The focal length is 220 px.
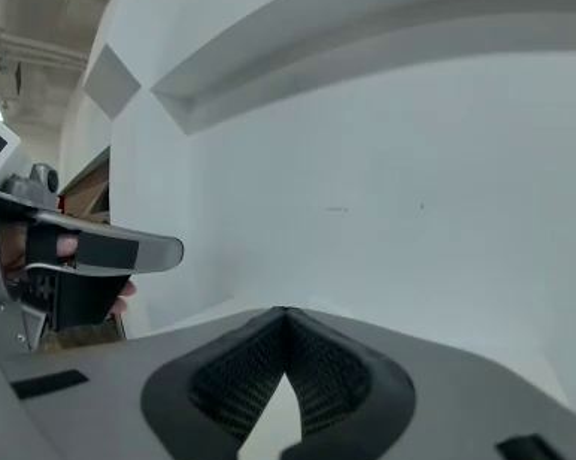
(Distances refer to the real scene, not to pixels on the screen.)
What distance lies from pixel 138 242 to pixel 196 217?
2.234 ft

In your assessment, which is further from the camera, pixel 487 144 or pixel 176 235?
pixel 176 235

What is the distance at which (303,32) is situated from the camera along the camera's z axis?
1.424 ft

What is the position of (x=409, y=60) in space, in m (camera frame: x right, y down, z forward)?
(0.254, -0.341, 0.349)

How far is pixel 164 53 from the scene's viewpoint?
568 millimetres

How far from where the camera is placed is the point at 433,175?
0.37m

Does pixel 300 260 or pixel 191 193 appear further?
pixel 191 193

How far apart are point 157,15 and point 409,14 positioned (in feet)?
3.00

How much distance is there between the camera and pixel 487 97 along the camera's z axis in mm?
287

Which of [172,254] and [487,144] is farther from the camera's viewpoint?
[487,144]

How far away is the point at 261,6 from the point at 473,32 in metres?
0.45

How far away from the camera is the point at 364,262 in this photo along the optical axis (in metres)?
0.47

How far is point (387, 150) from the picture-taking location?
409 millimetres

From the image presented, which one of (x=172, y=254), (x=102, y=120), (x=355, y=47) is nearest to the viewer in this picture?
(x=172, y=254)

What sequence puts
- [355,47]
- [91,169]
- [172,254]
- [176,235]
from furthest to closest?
1. [91,169]
2. [176,235]
3. [355,47]
4. [172,254]

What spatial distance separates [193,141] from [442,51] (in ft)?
2.64

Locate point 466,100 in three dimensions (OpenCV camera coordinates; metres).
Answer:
(0.336, -0.230, 0.309)

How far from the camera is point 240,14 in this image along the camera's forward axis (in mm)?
373

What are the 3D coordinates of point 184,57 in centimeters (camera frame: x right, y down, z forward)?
(-30.7, -48.7, 50.3)

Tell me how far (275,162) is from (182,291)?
0.60 m

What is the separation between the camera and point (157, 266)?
0.15 m

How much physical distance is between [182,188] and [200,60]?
453 millimetres

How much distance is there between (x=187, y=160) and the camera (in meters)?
0.79
